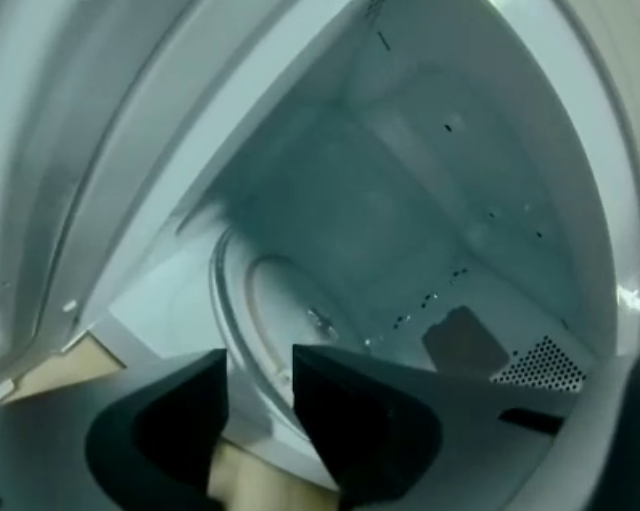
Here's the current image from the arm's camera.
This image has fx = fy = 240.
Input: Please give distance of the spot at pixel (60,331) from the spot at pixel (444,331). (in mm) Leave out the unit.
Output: 344
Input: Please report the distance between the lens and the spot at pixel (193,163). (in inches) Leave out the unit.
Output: 2.7
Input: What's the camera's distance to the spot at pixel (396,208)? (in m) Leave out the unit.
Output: 0.292
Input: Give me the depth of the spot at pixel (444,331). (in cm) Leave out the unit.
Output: 28.3
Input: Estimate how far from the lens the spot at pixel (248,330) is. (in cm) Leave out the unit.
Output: 16.0
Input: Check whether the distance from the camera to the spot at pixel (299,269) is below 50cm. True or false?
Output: True
